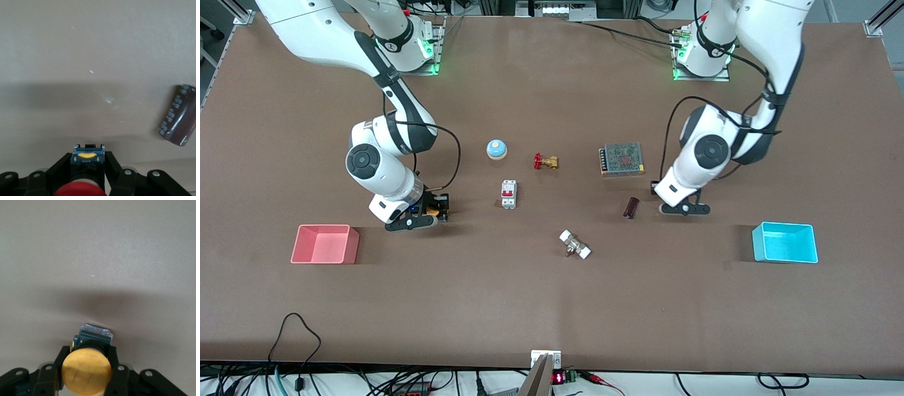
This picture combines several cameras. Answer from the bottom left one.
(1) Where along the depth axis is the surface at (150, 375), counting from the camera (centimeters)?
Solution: 10.5 cm
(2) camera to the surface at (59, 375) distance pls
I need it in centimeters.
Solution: 12.4 cm
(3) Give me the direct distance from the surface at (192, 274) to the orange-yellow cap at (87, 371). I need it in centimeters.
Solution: 15.8 cm
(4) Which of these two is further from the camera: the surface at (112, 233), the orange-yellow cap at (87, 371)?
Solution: the surface at (112, 233)
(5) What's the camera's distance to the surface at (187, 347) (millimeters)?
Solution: 192 mm
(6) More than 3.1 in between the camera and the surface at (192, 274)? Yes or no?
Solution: yes
